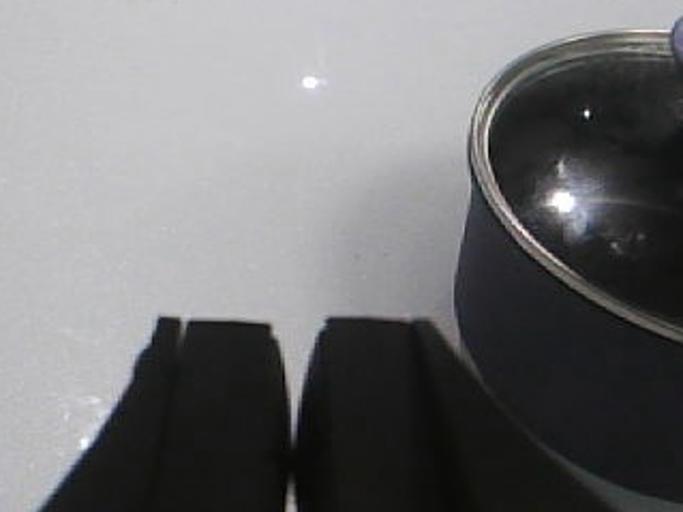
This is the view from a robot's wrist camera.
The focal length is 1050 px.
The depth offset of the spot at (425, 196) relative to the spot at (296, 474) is 14.8 inches.
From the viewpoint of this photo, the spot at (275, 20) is 22.9 inches away.
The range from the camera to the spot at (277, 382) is 4.3 inches.
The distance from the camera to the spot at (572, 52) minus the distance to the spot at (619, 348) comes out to 3.3 inches.
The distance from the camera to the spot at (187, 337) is 4.6 inches.
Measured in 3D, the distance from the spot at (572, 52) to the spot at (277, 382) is 13.0 inches.
